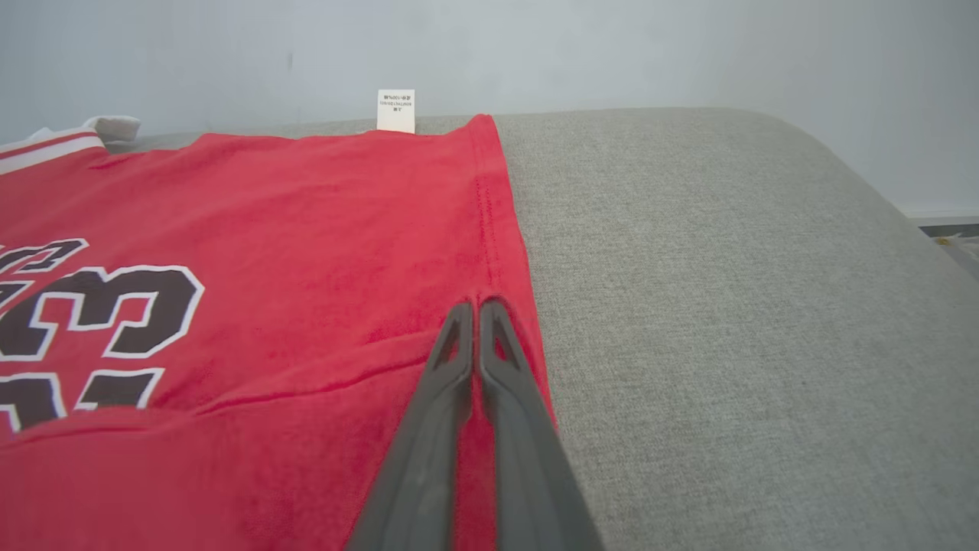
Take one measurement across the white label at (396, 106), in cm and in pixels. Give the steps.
Physical size ≈ 2.9 cm
Opposite edges: (396, 89), (396, 130)
Size in the image = 130 − 89 = 41 px
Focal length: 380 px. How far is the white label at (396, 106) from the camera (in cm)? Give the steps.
Distance = focal length × physical size ÷ size in the image = 380 × 2.9 ÷ 41 = 26.9 cm
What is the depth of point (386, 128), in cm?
25.3
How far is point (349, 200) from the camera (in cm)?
20.4
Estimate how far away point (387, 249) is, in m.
0.18
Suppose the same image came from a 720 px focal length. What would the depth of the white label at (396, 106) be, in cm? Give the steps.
Distance = focal length × physical size ÷ size in the image = 720 × 2.9 ÷ 41 = 50.9 cm
